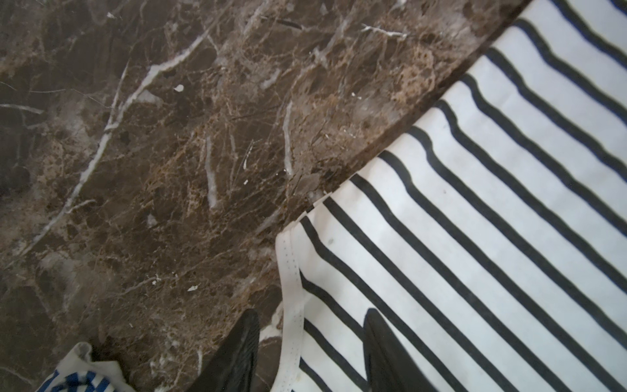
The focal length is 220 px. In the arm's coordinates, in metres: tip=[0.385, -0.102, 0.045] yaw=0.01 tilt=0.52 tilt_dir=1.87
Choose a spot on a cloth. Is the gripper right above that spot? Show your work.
Cloth: pixel (469, 236)
Where the gripper would land: (319, 291)
Offset right in the image ≈ 0.078 m
Offset up in the image ≈ 0.031 m
Image right, in the arm's axes = (cos(yaw), sin(yaw)) = (cos(0.01), sin(0.01)) = (1.000, 0.010)
Image up, in the arm's axes = (-sin(yaw), cos(yaw)) = (-0.010, 1.000)
Move = offset right × image right + offset up × image up = 0.078 × (1.000, 0.010) + 0.031 × (-0.010, 1.000) = (0.078, 0.032) m
Goal = tip + move = (0.385, -0.102) + (0.078, 0.032) = (0.463, -0.070) m
Length of the move = √(0.078² + 0.032²) = 0.084 m
Lined up (within 0.02 m)? 0.084 ≥ 0.02, so no
